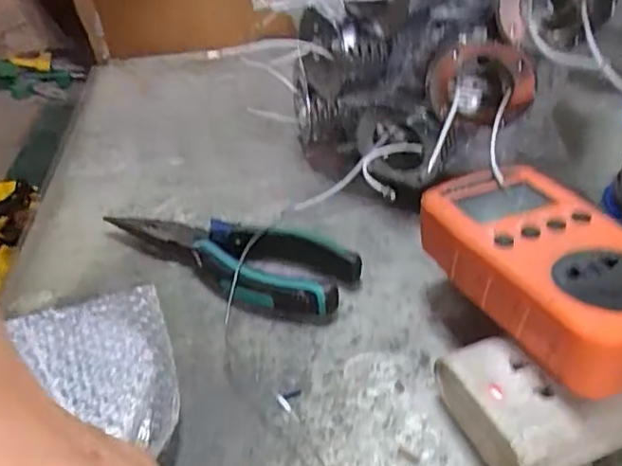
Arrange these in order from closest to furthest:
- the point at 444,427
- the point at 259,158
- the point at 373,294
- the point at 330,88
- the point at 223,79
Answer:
the point at 444,427, the point at 373,294, the point at 330,88, the point at 259,158, the point at 223,79

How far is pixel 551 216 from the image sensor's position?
10.55 inches

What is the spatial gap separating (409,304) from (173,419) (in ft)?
0.433

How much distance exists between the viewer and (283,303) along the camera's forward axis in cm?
31.3

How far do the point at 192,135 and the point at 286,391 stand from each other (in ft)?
0.849

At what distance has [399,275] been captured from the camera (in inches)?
13.18

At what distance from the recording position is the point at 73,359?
27.3 cm

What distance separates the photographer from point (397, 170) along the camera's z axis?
0.384 meters

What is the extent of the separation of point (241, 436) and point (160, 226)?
0.473ft

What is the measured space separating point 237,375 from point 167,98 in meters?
0.332

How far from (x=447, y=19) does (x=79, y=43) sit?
2.688 m

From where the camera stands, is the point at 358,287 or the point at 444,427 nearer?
the point at 444,427

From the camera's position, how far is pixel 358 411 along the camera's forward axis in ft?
0.867

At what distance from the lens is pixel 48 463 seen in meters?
0.164

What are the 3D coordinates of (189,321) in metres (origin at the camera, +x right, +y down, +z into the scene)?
(-0.063, 0.046, 0.318)

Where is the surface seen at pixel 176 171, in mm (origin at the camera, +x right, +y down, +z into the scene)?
(-94, -43, 435)

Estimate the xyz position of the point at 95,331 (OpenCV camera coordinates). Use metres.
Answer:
(-0.099, 0.046, 0.286)

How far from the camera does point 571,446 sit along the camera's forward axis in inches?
8.46

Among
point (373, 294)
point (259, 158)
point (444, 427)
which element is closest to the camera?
point (444, 427)

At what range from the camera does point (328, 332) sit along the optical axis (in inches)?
11.93

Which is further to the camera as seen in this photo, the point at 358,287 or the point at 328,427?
the point at 358,287

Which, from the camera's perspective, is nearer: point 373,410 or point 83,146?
point 373,410

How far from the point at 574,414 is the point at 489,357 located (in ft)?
0.133
